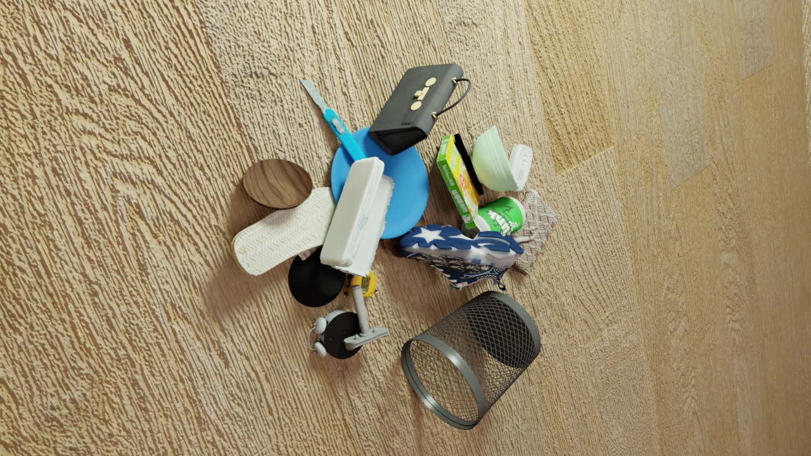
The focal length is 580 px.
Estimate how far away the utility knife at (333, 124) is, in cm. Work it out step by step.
Edges: (304, 79), (360, 159)
True span parallel to the image plane ≈ 18.5 cm
Span in the image = sqrt((360 - 304)^2 + (159 - 79)^2) = 98 px
Depth = focal length * true span / span in the image = 580 * 18.5 / 98 = 109.5 cm
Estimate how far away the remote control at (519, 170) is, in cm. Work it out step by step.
Edges: (525, 145), (515, 190)
True span parallel to the image plane ≈ 11.0 cm
Span in the image = sqrt((525 - 515)^2 + (190 - 145)^2) = 46 px
Depth = focal length * true span / span in the image = 580 * 11.0 / 46 = 138.7 cm
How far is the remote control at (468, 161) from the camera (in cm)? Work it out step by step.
Edges: (455, 134), (482, 195)
True span parallel to the image plane ≈ 14.8 cm
Span in the image = sqrt((482 - 455)^2 + (195 - 134)^2) = 67 px
Depth = focal length * true span / span in the image = 580 * 14.8 / 67 = 128.1 cm
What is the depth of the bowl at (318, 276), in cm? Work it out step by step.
Edges: (294, 258), (332, 300)
True span parallel to the image plane ≈ 10.8 cm
Span in the image = sqrt((332 - 294)^2 + (300 - 258)^2) = 57 px
Depth = focal length * true span / span in the image = 580 * 10.8 / 57 = 109.9 cm
